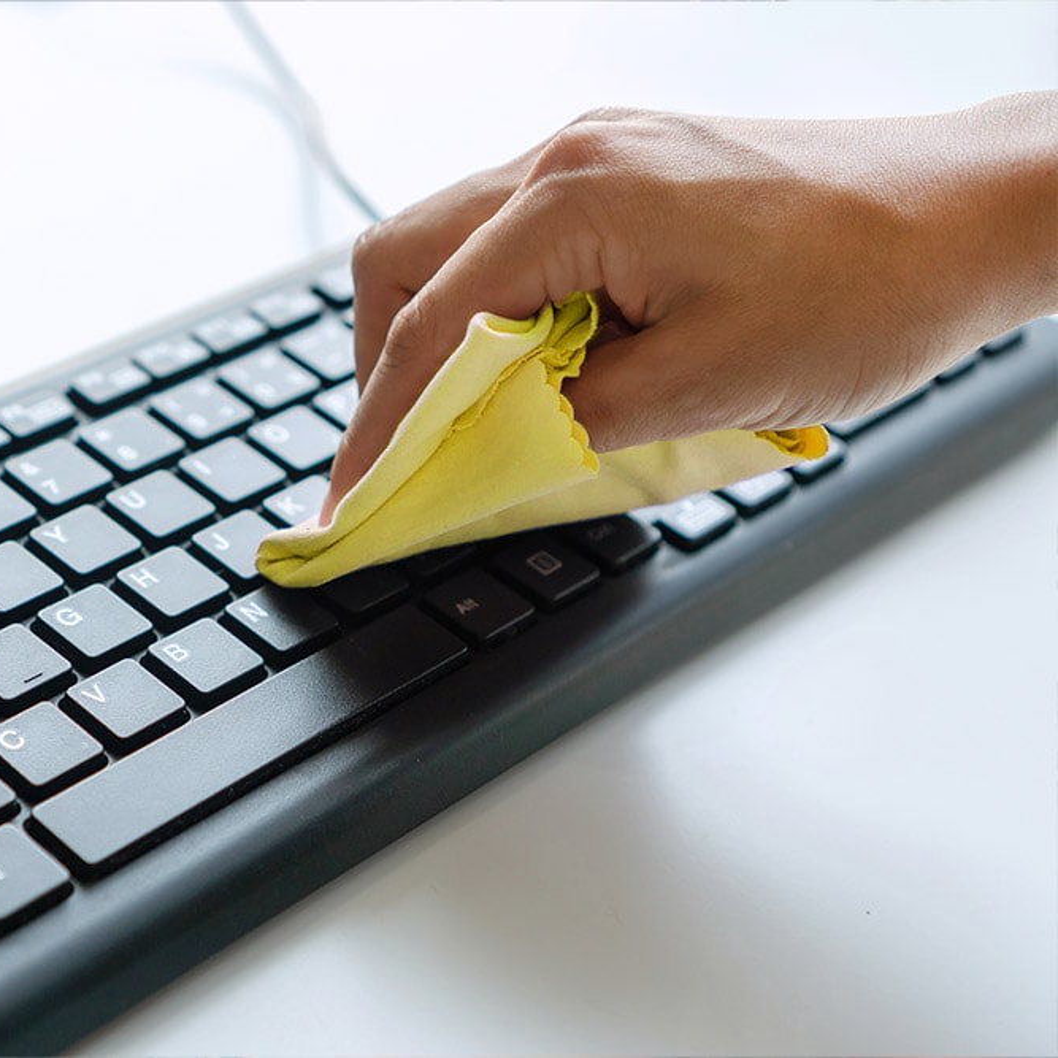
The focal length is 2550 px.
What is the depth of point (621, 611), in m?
0.448
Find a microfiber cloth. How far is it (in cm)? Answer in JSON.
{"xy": [511, 456], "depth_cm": 42.7}
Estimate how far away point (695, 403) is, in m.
0.427
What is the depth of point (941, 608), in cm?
47.9
